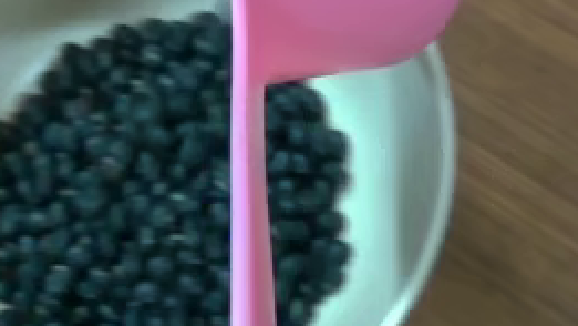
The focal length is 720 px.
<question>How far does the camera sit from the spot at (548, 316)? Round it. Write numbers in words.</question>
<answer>Twenty-seven centimetres</answer>
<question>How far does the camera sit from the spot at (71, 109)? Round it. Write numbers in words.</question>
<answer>Twenty-four centimetres</answer>
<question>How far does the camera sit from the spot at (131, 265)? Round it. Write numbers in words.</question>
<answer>Twenty-two centimetres</answer>
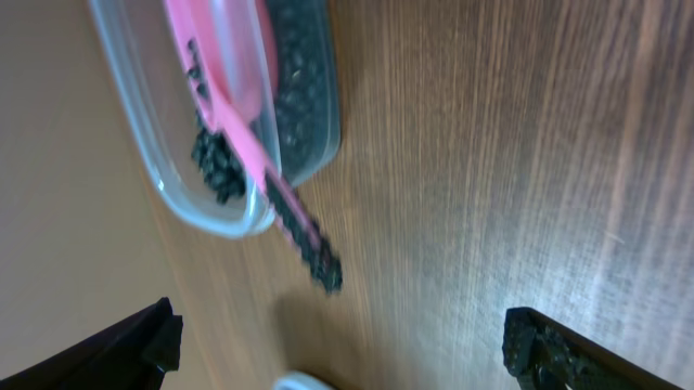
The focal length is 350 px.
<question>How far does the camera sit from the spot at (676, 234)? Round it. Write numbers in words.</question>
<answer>Twelve centimetres</answer>
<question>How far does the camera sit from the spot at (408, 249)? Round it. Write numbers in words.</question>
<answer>Twenty centimetres</answer>
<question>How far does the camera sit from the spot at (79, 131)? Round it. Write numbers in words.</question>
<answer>Forty-one centimetres</answer>
